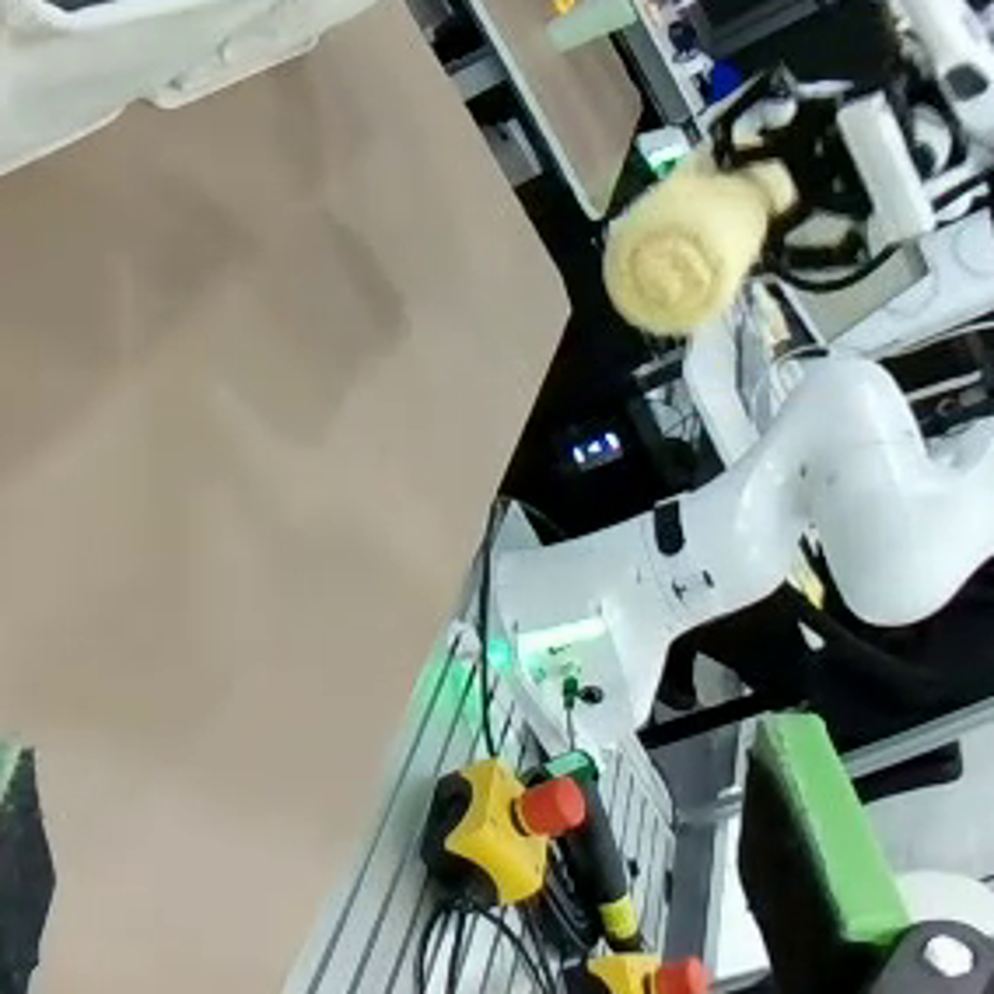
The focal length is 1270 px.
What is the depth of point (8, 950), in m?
0.120
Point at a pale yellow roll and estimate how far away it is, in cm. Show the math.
Pixel: (684, 246)
Opposite edges: (652, 192), (741, 281)
Apparent size = √((741 - 652)² + (281 - 192)²) = 126 px
Actual size ≈ 7.2 cm
Depth = focal length · actual size / apparent size = 1270 · 7.2 / 126 = 72.6 cm
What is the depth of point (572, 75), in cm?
250.4
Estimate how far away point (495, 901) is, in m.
0.843
